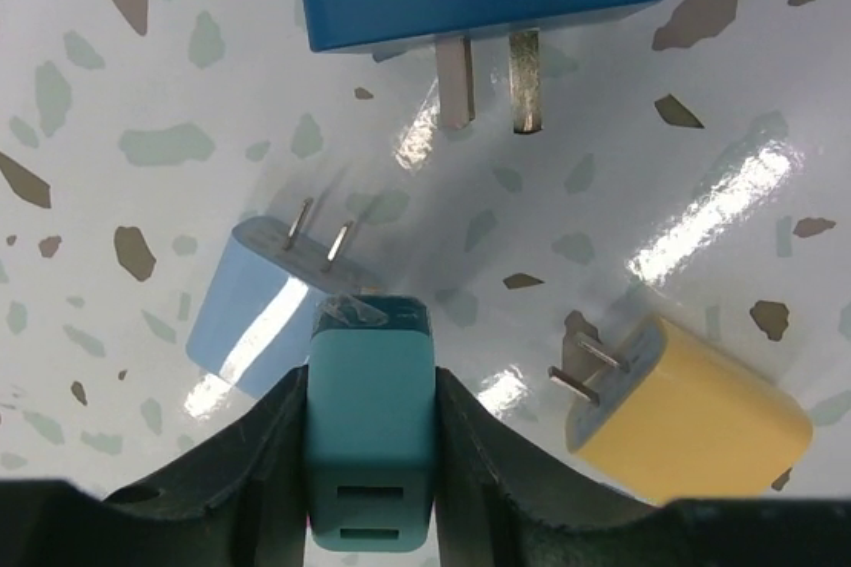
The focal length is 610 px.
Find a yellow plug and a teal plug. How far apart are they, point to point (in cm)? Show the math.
Yellow plug: pixel (673, 420), depth ≈ 14.8 cm
Teal plug: pixel (370, 435), depth ≈ 12.1 cm
Offset in the image plane ≈ 7.4 cm
Depth offset = 14.8 - 12.1 = 2.7 cm
Total distance = √(offset in the image plane² + depth offset²) = √(7.4² + 2.7²) = 7.9 cm
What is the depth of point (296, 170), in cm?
17.5
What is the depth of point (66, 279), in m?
0.210
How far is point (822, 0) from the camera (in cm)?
13.2
